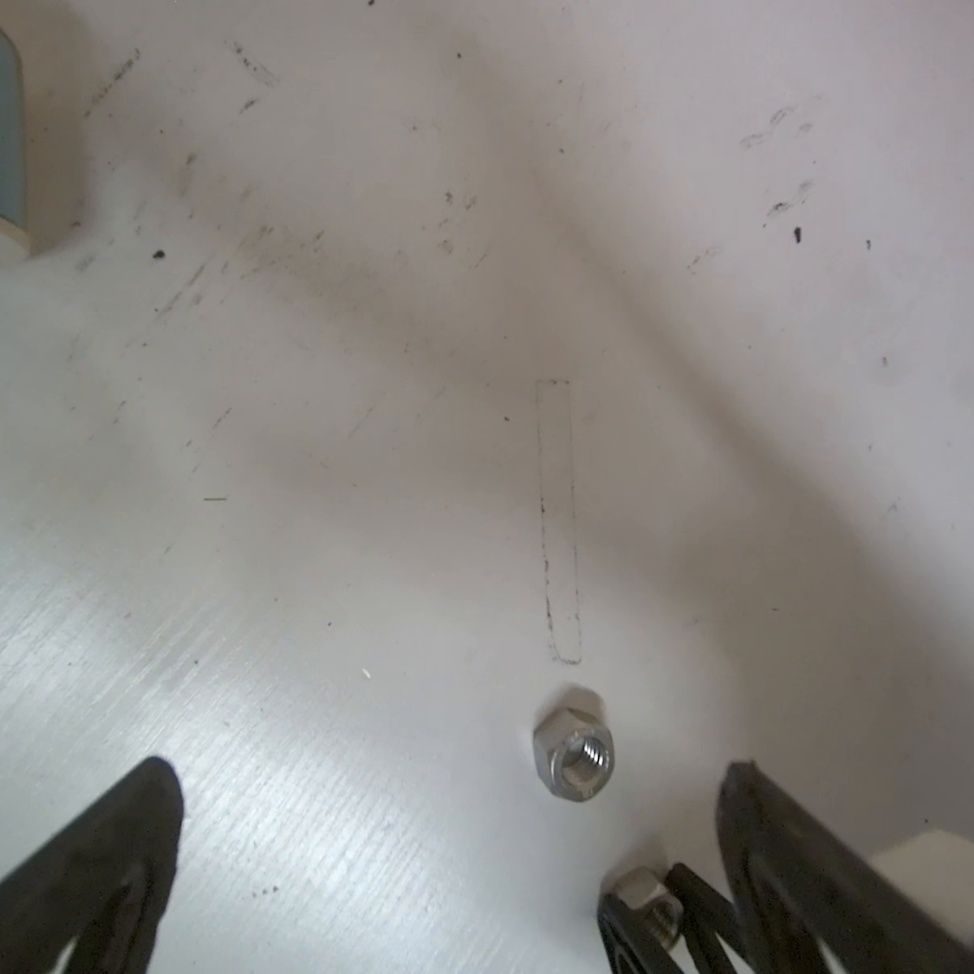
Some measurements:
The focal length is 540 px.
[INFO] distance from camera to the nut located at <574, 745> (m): 0.179
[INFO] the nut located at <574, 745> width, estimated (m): 0.026
